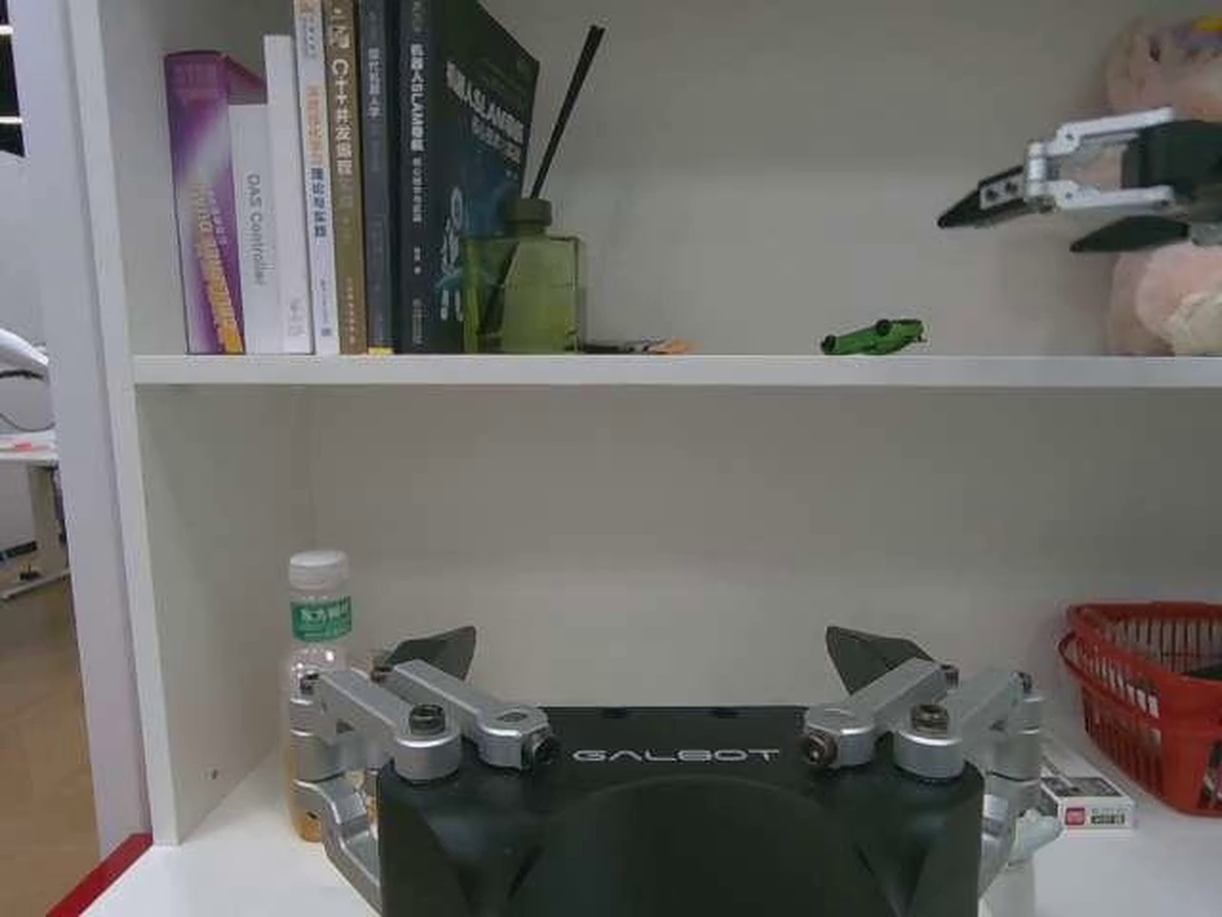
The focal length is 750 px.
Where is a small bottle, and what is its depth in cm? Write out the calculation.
Pixel: (524, 285)
Opposite edges: (464, 276), (583, 276)
Span in the image = 583 - 464 = 119 px
True span ≈ 9.1 cm
Distance from the camera = focal length * true span / span in the image = 750 * 9.1 / 119 = 57.4 cm
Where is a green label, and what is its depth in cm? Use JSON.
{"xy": [319, 621], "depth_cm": 53.1}
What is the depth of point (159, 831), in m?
0.53
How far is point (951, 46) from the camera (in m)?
0.65
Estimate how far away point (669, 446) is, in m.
0.72
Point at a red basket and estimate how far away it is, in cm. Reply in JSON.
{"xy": [1156, 717], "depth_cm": 57.2}
